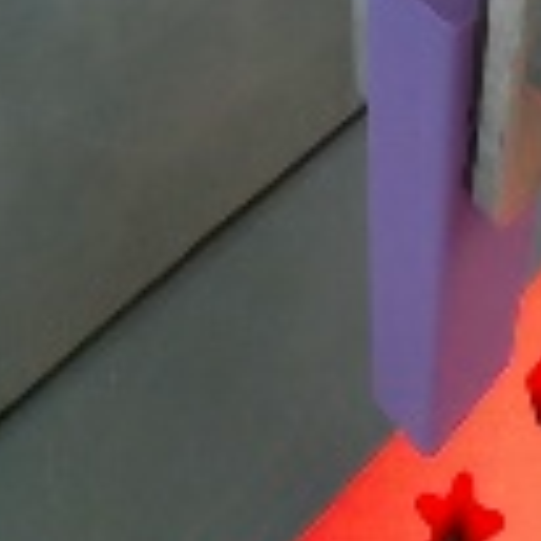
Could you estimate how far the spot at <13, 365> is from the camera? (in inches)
17in
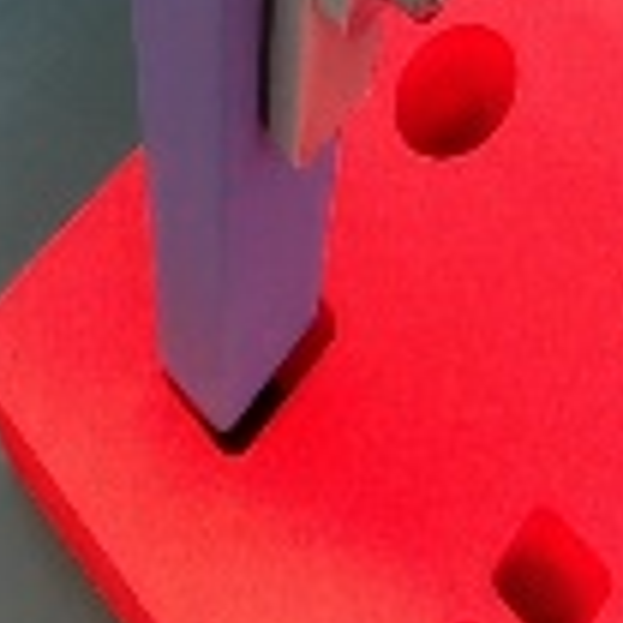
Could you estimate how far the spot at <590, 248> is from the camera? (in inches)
9in
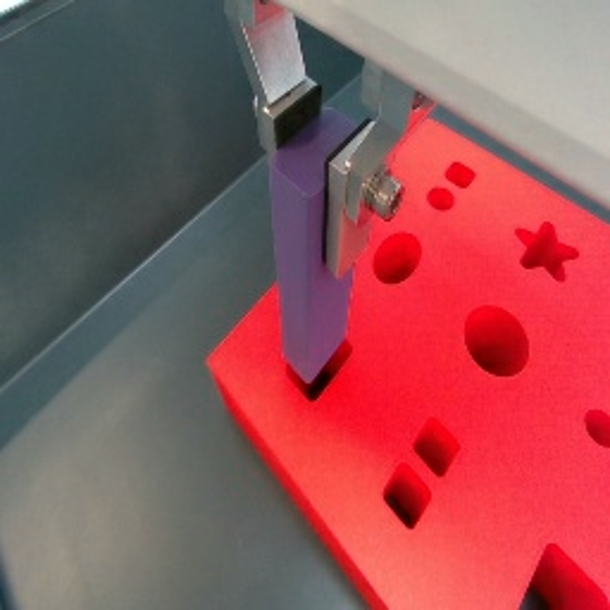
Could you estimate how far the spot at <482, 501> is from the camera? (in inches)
7in
